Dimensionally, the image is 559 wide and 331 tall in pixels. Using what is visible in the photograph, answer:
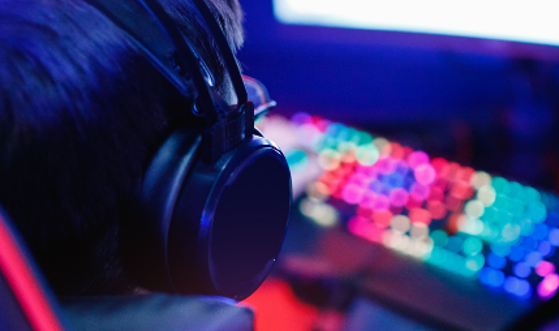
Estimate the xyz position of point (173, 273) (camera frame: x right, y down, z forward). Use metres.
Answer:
(-0.05, 0.05, 0.46)

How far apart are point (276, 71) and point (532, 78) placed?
38cm

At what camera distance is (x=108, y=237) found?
0.44 meters

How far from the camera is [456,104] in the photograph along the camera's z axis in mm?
1226

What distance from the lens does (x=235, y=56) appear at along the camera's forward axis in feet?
1.62

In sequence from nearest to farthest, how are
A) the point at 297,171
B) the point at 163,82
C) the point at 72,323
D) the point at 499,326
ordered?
the point at 72,323
the point at 163,82
the point at 499,326
the point at 297,171

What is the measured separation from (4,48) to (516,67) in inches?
35.3

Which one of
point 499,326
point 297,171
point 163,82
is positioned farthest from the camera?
point 297,171

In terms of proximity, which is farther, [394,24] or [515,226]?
[394,24]

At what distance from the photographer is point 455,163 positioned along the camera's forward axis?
1.01m

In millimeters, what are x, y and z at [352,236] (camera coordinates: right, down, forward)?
(76, 73, 928)

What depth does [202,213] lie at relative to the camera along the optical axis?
0.45m

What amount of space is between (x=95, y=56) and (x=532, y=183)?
69cm

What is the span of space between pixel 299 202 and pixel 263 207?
496 mm

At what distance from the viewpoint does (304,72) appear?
132cm

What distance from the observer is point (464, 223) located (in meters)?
0.90

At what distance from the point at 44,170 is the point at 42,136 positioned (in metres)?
0.02

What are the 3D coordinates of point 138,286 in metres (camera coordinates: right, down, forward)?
(-0.07, 0.06, 0.48)

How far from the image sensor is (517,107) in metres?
1.15

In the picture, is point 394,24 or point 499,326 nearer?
point 499,326

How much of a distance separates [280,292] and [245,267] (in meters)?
0.37

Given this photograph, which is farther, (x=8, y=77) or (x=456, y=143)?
(x=456, y=143)

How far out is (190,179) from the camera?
17.6 inches
